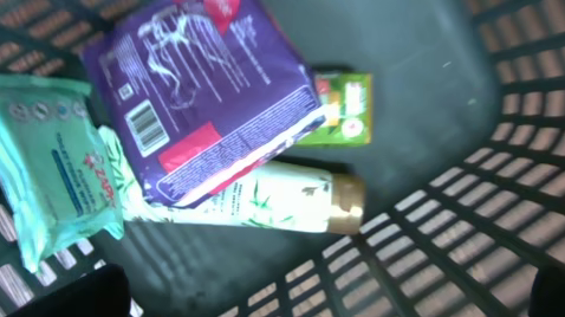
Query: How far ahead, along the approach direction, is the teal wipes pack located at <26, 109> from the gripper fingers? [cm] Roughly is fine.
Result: 16
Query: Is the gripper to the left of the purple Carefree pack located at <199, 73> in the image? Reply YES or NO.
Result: NO.
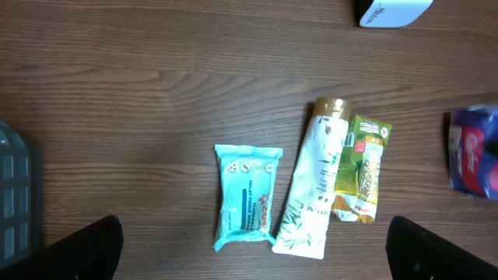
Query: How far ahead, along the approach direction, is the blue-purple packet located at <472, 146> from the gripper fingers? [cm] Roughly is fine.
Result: 23
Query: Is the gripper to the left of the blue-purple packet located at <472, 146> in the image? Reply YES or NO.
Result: YES.
